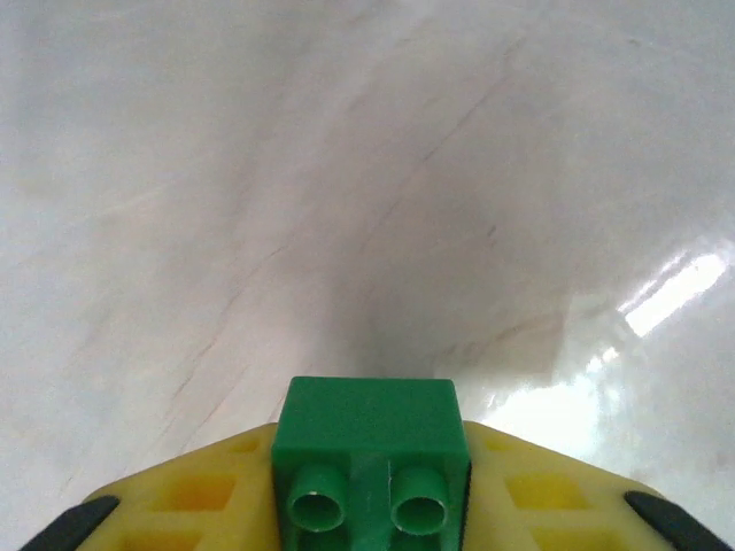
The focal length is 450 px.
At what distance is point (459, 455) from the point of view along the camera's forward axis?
7.1 centimetres

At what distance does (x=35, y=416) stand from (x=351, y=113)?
0.15 meters

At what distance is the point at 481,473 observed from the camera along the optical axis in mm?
68

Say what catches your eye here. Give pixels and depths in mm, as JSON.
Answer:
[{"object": "small green brick", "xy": [371, 442], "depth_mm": 71}]

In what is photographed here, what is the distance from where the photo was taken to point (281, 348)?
0.383ft

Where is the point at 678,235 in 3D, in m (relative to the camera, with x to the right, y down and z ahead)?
(0.060, -0.008, 0.085)

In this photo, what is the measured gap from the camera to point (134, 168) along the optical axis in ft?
0.36

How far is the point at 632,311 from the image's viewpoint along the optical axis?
9.2cm

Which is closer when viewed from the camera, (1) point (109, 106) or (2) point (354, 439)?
(2) point (354, 439)

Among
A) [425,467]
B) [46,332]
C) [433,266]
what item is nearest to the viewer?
[425,467]

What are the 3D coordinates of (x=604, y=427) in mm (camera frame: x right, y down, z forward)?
(56, 34, 102)

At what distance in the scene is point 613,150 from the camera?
8.3 cm

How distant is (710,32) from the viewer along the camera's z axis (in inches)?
2.92

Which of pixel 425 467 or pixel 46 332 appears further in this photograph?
pixel 46 332

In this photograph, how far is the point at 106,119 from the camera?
0.349 ft

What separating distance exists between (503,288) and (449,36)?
5.1 centimetres

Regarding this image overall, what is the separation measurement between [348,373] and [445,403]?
4.0 centimetres

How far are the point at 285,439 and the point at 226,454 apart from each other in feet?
0.04
